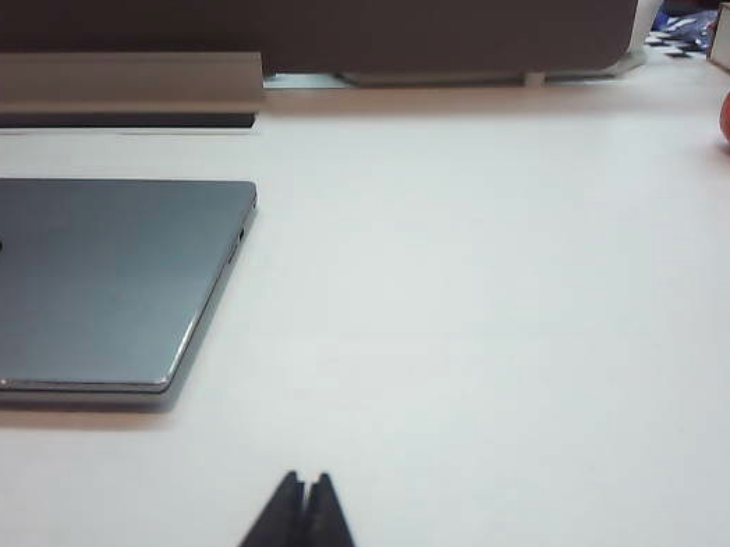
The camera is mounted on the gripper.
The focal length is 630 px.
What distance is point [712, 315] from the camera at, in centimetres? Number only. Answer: 37.4
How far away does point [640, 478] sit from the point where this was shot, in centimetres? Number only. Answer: 27.7
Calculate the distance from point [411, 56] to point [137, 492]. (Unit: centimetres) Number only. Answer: 57.6
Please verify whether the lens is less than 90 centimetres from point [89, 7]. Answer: yes
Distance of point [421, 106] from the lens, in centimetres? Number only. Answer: 69.9
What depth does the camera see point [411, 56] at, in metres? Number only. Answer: 0.715
